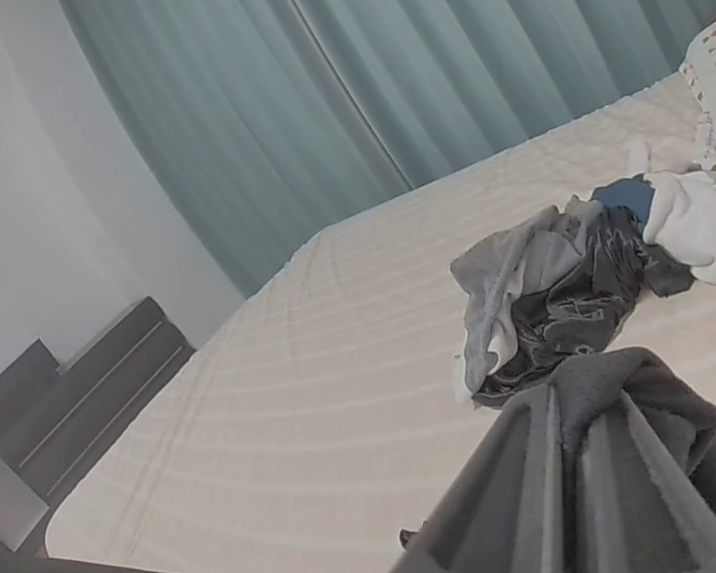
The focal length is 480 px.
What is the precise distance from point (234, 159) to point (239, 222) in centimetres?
42.6

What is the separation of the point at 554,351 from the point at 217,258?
2969 mm

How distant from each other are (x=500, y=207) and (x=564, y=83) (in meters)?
0.77

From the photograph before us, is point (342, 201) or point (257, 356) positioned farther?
point (342, 201)

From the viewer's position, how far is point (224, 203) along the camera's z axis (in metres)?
2.87

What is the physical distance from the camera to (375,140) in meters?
2.03

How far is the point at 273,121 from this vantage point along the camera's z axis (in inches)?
89.99

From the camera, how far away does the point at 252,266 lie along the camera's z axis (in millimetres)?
3122

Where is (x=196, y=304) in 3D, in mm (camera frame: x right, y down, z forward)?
(-999, 135, 3161)

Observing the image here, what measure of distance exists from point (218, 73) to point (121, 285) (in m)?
1.35

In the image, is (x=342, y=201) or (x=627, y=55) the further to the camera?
(x=342, y=201)

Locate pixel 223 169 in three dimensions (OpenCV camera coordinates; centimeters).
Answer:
(-75.5, -59.9, 268.8)

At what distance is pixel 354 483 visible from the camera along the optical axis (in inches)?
25.67

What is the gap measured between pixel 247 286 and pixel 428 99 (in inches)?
75.55

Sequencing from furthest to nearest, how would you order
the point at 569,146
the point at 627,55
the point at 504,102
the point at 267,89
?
the point at 267,89
the point at 504,102
the point at 627,55
the point at 569,146

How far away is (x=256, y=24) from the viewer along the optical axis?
1990 mm

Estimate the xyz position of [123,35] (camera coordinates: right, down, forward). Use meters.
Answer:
(-1.413, -1.257, 2.499)

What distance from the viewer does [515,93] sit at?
1.59 m

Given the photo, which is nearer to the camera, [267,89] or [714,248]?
[714,248]

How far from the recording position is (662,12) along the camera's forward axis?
114.3 cm

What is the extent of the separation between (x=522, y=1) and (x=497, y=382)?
4.507 feet

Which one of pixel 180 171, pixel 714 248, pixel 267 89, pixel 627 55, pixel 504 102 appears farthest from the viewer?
pixel 180 171

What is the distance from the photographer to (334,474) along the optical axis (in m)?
0.69
